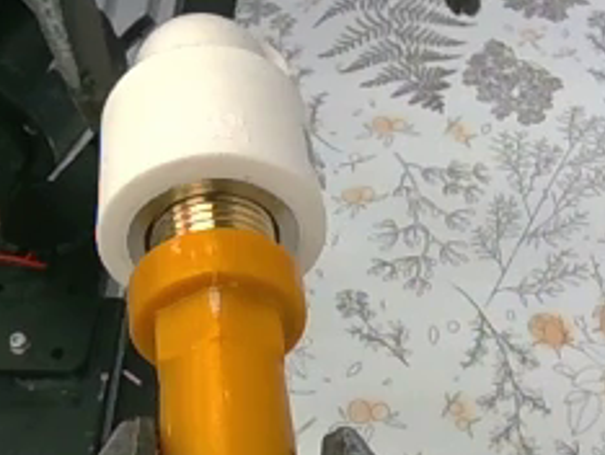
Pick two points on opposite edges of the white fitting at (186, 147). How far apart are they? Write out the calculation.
Real span: about 3.3 cm
Opposite edges: (101, 153), (307, 139)
Span in pixels = sqrt((307 - 101)^2 + (153 - 139)^2) = 206 px
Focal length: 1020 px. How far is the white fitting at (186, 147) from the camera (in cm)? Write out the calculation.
Depth = focal length * real span / span in pixels = 1020 * 3.3 / 206 = 16.3 cm
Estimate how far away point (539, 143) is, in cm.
58.1
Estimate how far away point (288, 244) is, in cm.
16.2
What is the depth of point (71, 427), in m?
0.494
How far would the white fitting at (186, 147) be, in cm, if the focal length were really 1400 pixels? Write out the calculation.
Depth = focal length * real span / span in pixels = 1400 * 3.3 / 206 = 22.4 cm
